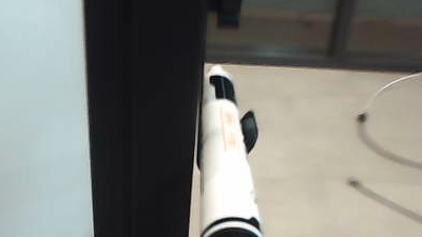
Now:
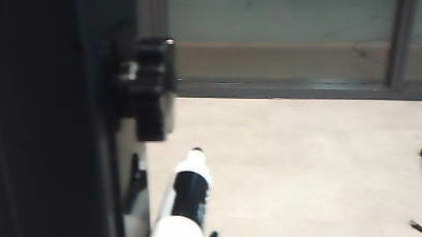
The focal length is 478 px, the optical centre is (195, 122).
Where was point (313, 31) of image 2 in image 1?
[264, 1]
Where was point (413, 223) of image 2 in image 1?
[351, 180]
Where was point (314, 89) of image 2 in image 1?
[264, 57]
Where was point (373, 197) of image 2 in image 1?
[317, 157]
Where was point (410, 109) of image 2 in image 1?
[351, 78]
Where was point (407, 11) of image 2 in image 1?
out of view
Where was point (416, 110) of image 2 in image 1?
[356, 79]
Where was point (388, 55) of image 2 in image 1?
[333, 26]
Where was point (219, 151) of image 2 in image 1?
hidden
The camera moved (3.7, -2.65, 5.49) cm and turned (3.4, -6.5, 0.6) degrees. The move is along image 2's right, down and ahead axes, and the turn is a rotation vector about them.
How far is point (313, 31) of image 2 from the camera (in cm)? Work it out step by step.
Match in image 1: (264, 1)
Lens distortion: small
Without the rotation = (264, 1) rotated by (-3.4, 6.5, -0.6) degrees = (318, 27)
Parallax in x = 318 - 313 = 5 px, too small to triangulate
Depth by eye: about 214.9 cm
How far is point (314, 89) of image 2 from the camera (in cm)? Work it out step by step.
Match in image 1: (264, 57)
Lens distortion: small
Without the rotation = (264, 57) rotated by (-3.4, 6.5, -0.6) degrees = (319, 84)
Parallax in x = 319 - 314 = 5 px, too small to triangulate
Depth by eye: about 223.3 cm
